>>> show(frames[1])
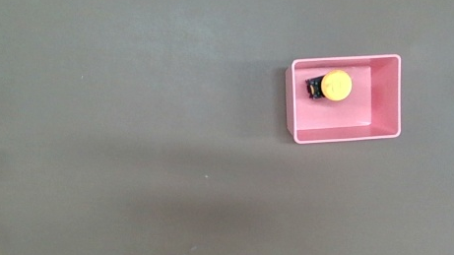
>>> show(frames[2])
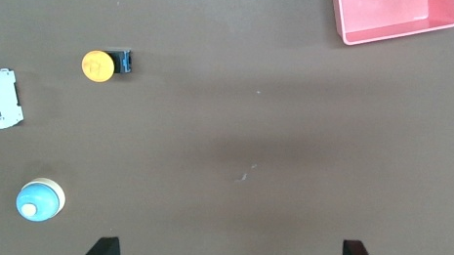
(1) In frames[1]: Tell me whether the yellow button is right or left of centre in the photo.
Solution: right
